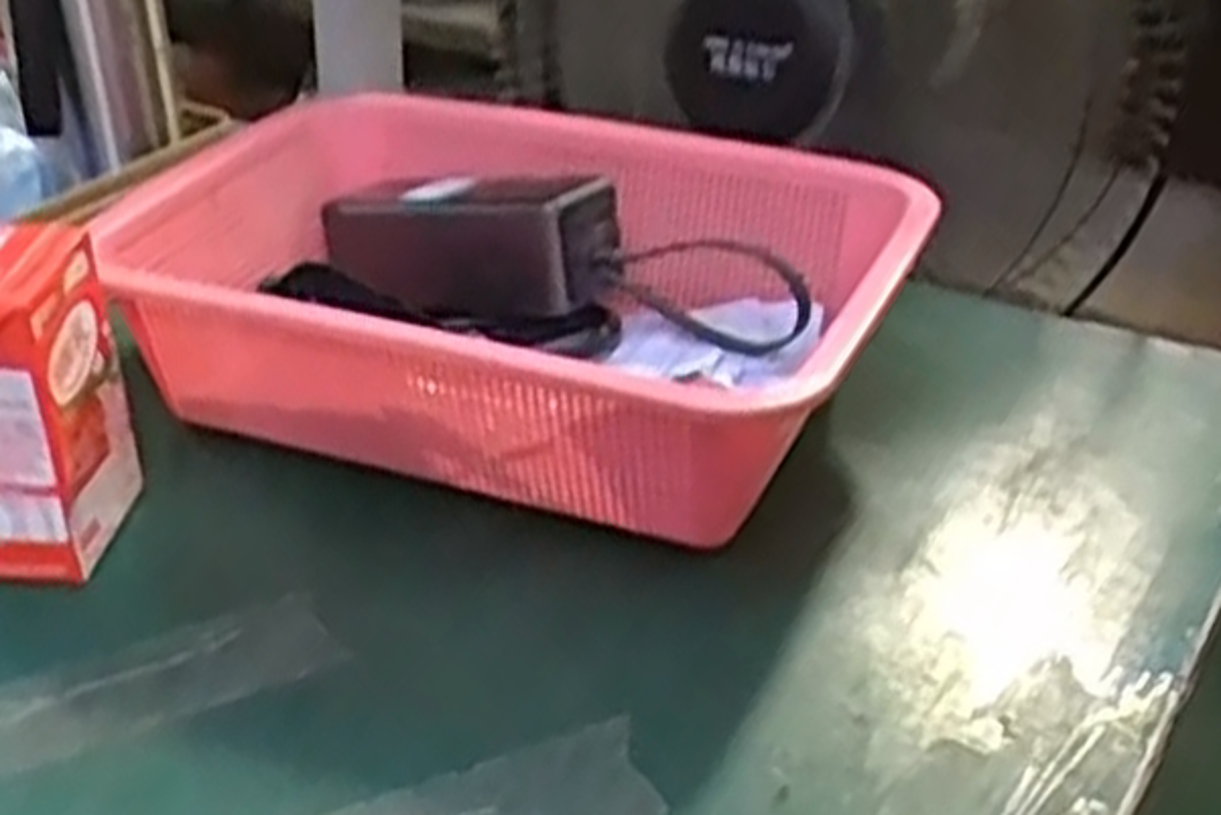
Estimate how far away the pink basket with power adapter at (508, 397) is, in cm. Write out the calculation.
Endpoints: (88, 228), (849, 370)
Actual span ≈ 31.6 cm
Span in the image = √((849 - 88)² + (370 - 228)²) = 774 px
Focal length ≈ 1520 px
Distance = focal length · actual span / span in the image = 1520 · 31.6 / 774 = 62.1 cm
